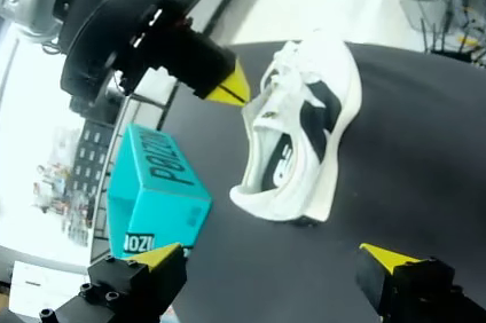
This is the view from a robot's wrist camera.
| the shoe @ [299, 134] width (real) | 13 centimetres. |
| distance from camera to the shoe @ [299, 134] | 26 centimetres. |
